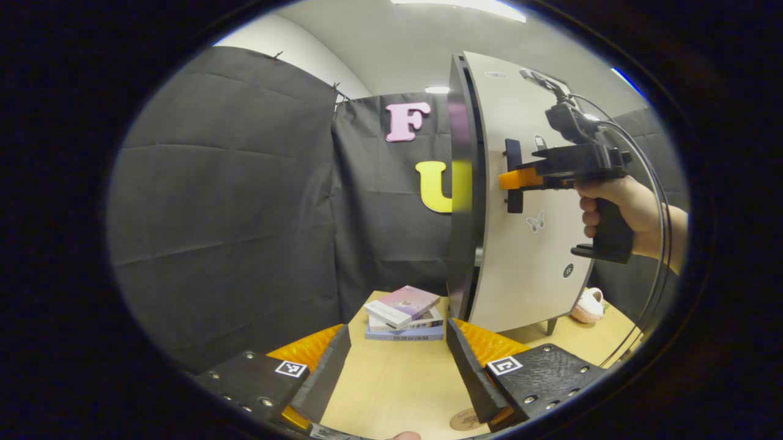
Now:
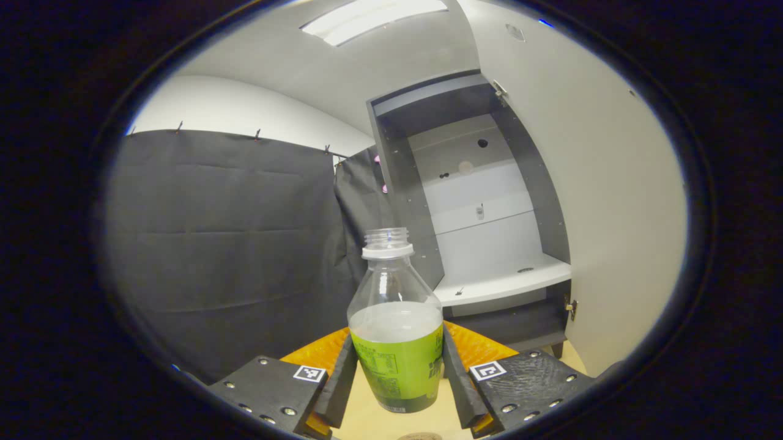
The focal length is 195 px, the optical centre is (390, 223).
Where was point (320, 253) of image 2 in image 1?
[301, 191]
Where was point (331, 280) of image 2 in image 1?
[307, 224]
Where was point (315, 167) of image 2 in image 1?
[319, 99]
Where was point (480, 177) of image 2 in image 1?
hidden
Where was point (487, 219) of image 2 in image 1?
hidden
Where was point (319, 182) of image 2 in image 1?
[318, 114]
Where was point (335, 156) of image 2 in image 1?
[340, 95]
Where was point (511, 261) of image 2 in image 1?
hidden
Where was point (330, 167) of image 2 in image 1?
[332, 103]
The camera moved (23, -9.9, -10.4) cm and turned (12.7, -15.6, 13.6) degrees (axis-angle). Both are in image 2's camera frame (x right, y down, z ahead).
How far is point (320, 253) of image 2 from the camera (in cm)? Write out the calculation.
Match in image 1: (301, 191)
Lens distortion: too large to triangulate
Depth ~ 113.4 cm
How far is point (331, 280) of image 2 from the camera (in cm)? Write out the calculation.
Match in image 1: (307, 224)
Lens distortion: too large to triangulate
Depth ~ 111.3 cm
